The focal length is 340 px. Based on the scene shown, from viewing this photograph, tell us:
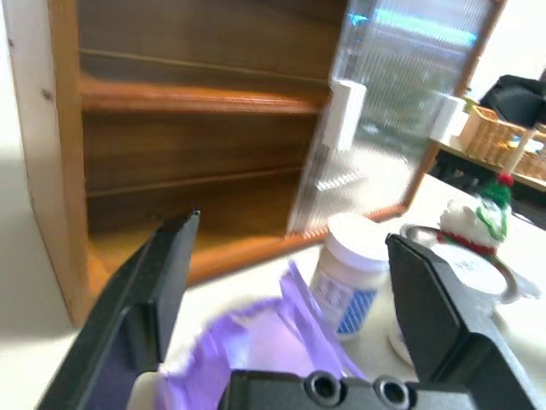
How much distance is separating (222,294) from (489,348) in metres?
0.255

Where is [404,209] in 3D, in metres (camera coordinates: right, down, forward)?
(0.200, 0.006, 0.511)

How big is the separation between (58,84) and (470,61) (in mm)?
438

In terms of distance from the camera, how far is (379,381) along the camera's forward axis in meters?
0.065

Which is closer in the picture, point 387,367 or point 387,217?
point 387,367

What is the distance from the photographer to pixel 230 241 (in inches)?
13.99

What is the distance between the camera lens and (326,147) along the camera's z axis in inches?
12.14

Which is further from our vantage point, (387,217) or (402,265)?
(387,217)

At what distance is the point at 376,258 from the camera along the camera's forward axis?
0.234m

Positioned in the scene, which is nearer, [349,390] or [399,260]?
[349,390]

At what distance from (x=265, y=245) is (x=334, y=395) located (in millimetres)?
295

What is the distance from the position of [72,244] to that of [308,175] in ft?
0.692

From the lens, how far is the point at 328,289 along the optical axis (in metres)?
0.257

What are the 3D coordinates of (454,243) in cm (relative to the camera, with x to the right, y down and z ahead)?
(18.4, 3.8, 34.0)

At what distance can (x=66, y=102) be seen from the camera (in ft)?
0.541

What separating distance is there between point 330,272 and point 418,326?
0.541ft

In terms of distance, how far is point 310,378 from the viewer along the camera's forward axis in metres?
0.063

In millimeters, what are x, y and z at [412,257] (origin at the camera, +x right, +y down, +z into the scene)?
(40, 15, 97)

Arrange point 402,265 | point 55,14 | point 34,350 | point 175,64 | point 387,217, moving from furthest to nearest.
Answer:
point 387,217 → point 175,64 → point 34,350 → point 55,14 → point 402,265

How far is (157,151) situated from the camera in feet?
1.166

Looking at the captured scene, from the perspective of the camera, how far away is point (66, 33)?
15.2 cm

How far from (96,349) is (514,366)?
82mm

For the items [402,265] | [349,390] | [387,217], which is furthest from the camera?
[387,217]
